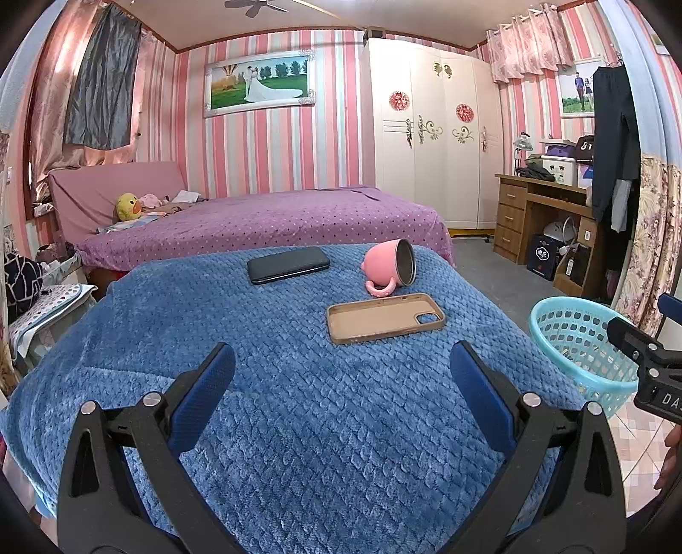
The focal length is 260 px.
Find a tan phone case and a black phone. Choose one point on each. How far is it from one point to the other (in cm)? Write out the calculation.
Tan phone case: pixel (382, 318), depth ≈ 33.7 cm
Black phone: pixel (287, 264), depth ≈ 49.0 cm
Difference across the image ≈ 17.1 cm
Depth difference = 49.0 − 33.7 = 15.3 cm
Straight-line distance = √(difference across the image² + depth difference²) = √(17.1² + 15.3²) = 22.9 cm
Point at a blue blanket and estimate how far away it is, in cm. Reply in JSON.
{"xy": [327, 447], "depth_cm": 17.0}
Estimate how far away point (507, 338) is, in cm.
27.1
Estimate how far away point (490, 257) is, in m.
2.057
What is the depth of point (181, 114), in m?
2.354
